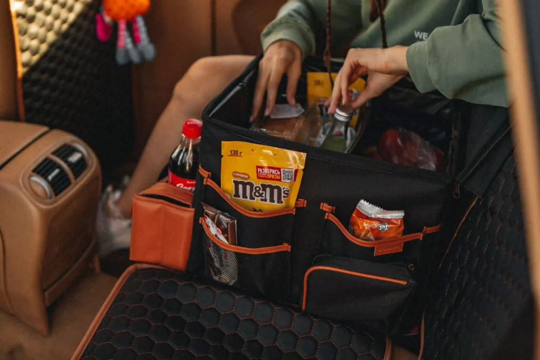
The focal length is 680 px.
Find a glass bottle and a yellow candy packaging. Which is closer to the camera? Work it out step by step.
Glass bottle: at (186, 156), depth ~ 121.8 cm
Yellow candy packaging: at (261, 175), depth ~ 102.3 cm
Depths: 102.3 < 121.8
Closer to the camera: yellow candy packaging
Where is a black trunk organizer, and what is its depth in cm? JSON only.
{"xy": [330, 216], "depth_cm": 103.3}
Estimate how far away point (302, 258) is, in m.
1.095
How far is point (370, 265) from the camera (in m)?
1.038
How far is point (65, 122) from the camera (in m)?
1.370
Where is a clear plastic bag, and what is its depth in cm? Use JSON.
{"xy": [407, 150], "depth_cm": 119.3}
